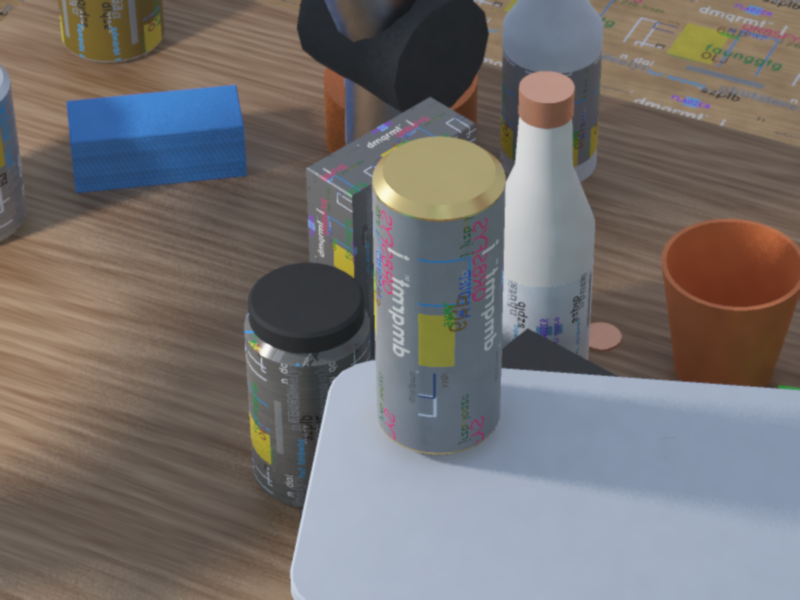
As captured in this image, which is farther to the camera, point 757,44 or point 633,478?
point 757,44

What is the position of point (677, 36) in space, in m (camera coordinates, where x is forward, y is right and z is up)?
(3.473, 0.383, 0.364)

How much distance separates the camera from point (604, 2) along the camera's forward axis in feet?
11.61

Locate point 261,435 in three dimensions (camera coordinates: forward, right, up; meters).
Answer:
(1.418, -0.078, -0.076)

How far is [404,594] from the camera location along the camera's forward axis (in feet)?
3.29

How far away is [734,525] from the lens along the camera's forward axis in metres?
1.03

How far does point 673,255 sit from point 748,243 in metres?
0.05

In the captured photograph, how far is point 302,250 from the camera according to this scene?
1.62 metres

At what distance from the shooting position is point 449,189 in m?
0.99

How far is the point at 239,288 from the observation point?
5.237 ft

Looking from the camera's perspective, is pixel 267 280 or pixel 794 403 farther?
pixel 267 280

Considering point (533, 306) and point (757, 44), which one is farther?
point (757, 44)

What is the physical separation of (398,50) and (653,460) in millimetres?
482

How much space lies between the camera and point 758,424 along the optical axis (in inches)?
42.48

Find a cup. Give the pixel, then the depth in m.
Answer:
(732, 280), 1.533 m

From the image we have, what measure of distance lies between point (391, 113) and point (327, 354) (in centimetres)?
22.3

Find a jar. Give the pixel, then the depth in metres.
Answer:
(298, 366), 1.367 metres

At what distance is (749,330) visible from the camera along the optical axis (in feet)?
4.80

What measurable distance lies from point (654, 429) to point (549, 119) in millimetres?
322
